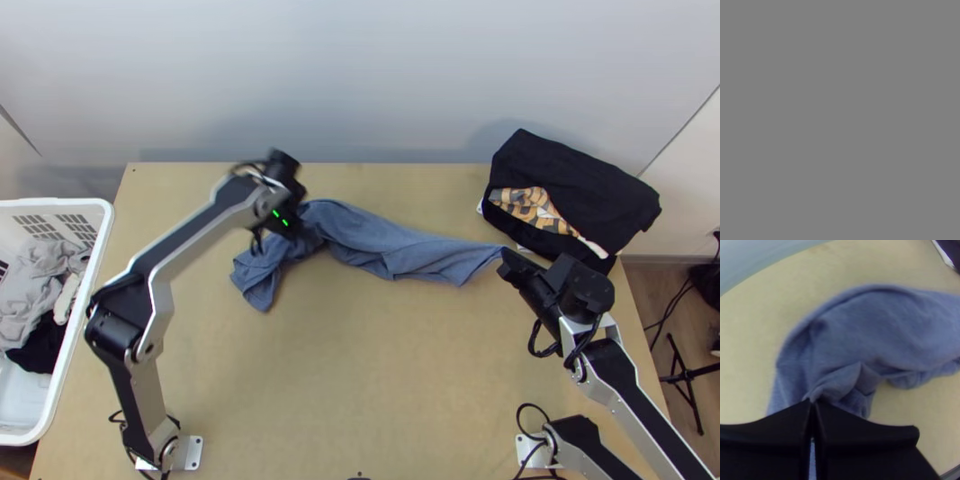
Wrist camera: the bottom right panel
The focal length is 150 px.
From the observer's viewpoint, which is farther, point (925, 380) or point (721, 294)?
point (721, 294)

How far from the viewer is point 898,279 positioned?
0.241 m

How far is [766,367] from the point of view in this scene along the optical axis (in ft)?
0.623

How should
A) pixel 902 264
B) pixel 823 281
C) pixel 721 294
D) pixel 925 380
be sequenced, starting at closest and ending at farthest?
pixel 925 380 < pixel 823 281 < pixel 902 264 < pixel 721 294

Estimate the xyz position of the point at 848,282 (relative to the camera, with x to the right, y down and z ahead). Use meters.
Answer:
(0.018, -0.125, 0.228)

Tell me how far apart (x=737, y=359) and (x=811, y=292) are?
0.150 metres

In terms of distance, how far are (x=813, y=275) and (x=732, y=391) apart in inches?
8.77

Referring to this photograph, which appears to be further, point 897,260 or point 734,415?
point 897,260

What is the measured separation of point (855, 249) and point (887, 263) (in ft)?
0.221

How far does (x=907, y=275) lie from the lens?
0.247 meters

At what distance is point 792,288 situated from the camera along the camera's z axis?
0.713 feet

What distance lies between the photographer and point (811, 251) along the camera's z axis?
0.239 meters

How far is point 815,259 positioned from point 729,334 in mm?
198

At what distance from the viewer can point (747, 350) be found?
19.1cm

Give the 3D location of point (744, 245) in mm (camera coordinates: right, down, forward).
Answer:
(-202, -269, 229)

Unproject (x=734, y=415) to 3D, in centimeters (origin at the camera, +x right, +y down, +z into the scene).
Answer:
(-14.7, 8.0, 17.0)

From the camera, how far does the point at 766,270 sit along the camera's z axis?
223 millimetres

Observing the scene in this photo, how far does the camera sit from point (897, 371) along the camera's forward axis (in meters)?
0.181

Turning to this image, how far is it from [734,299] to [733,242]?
0.535 ft

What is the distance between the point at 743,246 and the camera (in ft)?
0.753

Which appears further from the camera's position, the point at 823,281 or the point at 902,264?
the point at 902,264

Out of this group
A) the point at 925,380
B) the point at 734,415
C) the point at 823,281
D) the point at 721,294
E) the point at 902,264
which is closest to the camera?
the point at 734,415

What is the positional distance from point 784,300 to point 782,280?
44 millimetres
